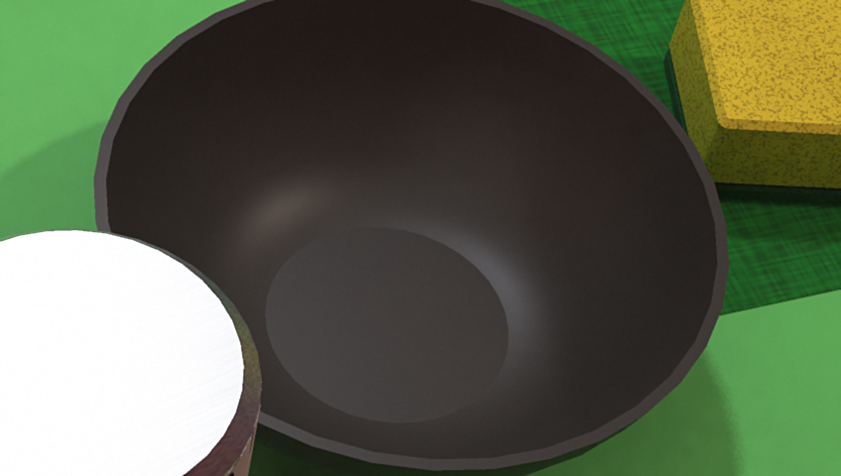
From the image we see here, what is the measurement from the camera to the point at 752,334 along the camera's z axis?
586 mm

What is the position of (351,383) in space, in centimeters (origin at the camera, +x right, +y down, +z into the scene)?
(-1.8, 3.8, 54.8)

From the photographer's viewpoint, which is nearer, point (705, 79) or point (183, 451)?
point (183, 451)

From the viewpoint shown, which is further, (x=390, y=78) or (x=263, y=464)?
(x=390, y=78)

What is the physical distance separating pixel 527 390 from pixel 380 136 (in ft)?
0.283

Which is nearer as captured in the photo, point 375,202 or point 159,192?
point 159,192

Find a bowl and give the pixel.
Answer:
(424, 226)

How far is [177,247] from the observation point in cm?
54.9

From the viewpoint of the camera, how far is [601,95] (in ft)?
1.880

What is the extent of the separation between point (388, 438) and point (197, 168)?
0.294 ft

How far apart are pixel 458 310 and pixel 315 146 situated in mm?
62

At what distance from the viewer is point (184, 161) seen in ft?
1.829

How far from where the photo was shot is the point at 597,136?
0.576 m

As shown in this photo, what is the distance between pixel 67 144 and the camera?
0.591m

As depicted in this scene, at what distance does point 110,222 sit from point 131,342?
0.100m

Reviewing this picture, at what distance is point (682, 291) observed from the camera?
540 mm

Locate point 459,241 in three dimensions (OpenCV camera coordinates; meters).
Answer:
(0.011, 0.001, 0.585)

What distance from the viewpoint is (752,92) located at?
1.971ft
